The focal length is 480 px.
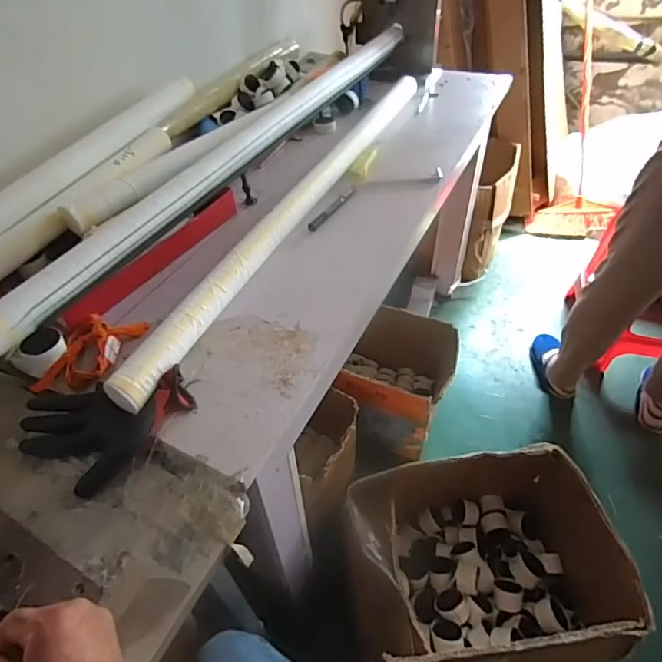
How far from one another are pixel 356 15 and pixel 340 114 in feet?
1.219

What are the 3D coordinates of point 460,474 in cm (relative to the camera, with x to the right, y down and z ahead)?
(29.8, 32.9, 114.8)

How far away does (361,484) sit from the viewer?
89.3cm

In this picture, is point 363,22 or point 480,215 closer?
point 363,22

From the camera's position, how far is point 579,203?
2.067m

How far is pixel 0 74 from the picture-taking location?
2.461 feet

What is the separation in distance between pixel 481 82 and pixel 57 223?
1127 mm

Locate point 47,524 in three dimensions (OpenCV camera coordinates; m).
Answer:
(-0.306, 0.205, 0.518)

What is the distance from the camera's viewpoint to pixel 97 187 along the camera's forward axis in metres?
0.766

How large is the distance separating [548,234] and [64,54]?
1950 millimetres

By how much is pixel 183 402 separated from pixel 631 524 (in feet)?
3.918

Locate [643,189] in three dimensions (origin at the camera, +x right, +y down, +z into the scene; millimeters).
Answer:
(574, -265, 884)

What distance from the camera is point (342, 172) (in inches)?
37.10

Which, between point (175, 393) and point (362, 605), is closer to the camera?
point (175, 393)

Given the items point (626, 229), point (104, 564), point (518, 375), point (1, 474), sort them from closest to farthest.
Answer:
point (104, 564) < point (1, 474) < point (626, 229) < point (518, 375)

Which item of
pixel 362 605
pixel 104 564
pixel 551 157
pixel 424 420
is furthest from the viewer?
pixel 551 157

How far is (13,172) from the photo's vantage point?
2.680 feet

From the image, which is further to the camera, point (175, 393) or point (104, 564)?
point (175, 393)

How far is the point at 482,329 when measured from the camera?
168.5cm

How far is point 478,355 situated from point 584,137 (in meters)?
1.213

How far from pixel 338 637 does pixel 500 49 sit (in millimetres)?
1967

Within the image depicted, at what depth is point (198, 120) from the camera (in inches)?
43.10

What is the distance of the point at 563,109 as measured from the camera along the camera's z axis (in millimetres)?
2245
